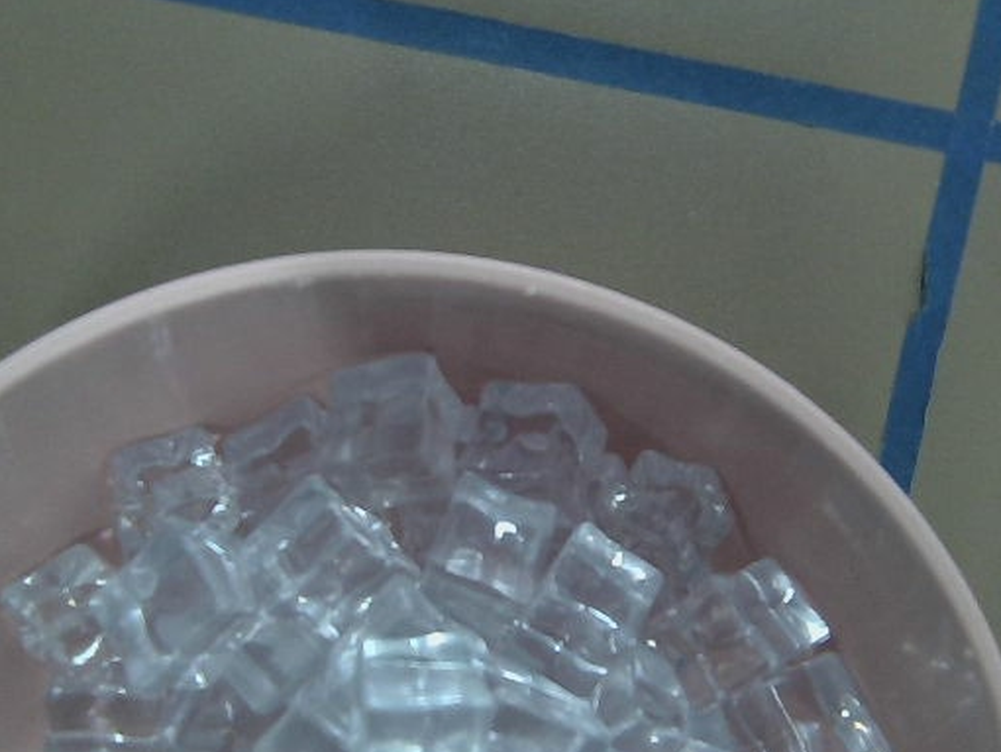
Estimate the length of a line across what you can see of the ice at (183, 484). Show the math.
Actual size ≈ 2.1 cm
Endpoints: (115, 502), (223, 475)
Size in pixels = √((223 − 115)² + (502 − 475)²) = 111 px
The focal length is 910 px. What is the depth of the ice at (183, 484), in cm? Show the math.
Distance from the camera = focal length × actual size ÷ size in pixels = 910 × 2.1 ÷ 111 = 17.2 cm
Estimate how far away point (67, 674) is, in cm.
17.8
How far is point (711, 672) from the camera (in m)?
0.181
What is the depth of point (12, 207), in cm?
21.9
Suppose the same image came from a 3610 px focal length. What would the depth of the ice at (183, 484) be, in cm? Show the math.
Distance from the camera = focal length × actual size ÷ size in pixels = 3610 × 2.1 ÷ 111 = 68.3 cm
